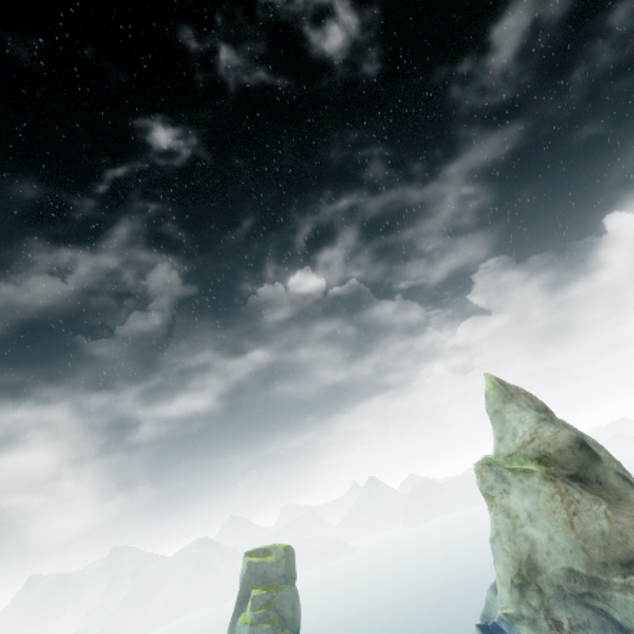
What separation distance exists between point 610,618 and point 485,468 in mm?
11643

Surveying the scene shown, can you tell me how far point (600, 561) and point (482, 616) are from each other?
2704cm

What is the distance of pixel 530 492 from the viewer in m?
35.0

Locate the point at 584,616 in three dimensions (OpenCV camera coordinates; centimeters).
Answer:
(1800, 2019, 3138)

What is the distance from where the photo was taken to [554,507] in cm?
3372

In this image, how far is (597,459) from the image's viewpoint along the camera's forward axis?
35.0m

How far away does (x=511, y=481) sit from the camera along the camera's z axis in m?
36.2

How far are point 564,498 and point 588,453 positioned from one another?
415 centimetres

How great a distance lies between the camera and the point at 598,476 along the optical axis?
114 feet

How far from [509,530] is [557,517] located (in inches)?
143

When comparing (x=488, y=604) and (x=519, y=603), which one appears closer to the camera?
(x=519, y=603)

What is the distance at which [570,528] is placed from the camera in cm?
3267

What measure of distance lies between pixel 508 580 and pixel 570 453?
10.3m

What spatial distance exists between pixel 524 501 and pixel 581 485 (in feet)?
14.3

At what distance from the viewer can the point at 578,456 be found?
35260 mm

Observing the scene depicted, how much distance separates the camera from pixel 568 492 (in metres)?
33.8

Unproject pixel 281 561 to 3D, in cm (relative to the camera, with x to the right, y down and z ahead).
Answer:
(-436, 3139, 6018)

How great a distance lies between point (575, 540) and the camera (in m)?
32.3

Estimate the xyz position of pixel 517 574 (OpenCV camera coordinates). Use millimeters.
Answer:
(14531, 18757, 33802)
